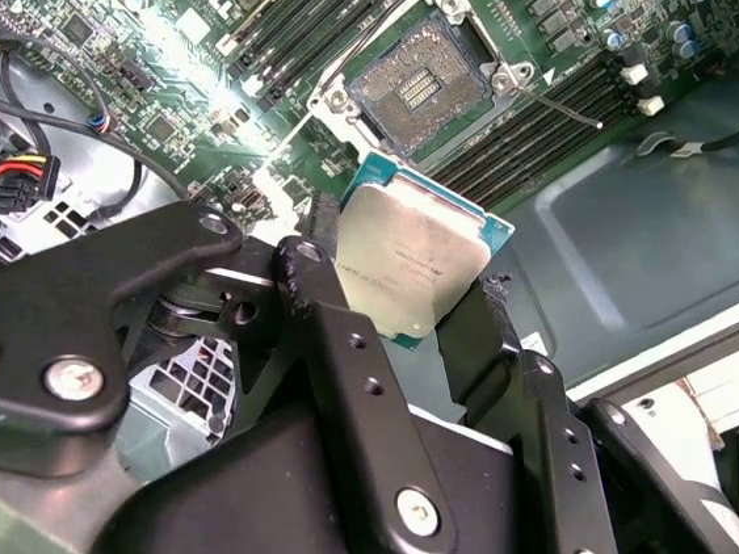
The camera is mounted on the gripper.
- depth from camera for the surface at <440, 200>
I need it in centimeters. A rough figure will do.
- The image puts the surface at <440, 200> at a depth of 14 centimetres.
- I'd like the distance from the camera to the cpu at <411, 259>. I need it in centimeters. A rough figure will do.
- The estimated depth of the cpu at <411, 259> from the camera is 15 centimetres.
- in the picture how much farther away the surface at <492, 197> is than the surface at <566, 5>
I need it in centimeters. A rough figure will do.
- The depth of the surface at <492, 197> exceeds that of the surface at <566, 5> by 5 centimetres.
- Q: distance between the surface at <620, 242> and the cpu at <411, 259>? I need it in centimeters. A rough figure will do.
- The direct distance between the surface at <620, 242> and the cpu at <411, 259> works out to 14 centimetres.
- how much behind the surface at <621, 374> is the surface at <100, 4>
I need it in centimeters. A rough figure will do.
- From the camera, the surface at <100, 4> is more distant than the surface at <621, 374> by 7 centimetres.
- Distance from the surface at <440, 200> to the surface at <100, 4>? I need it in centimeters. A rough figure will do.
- Measured point to point, the surface at <100, 4> and the surface at <440, 200> are 21 centimetres apart.
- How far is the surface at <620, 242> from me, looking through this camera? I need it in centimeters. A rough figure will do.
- The surface at <620, 242> has a depth from the camera of 24 centimetres.
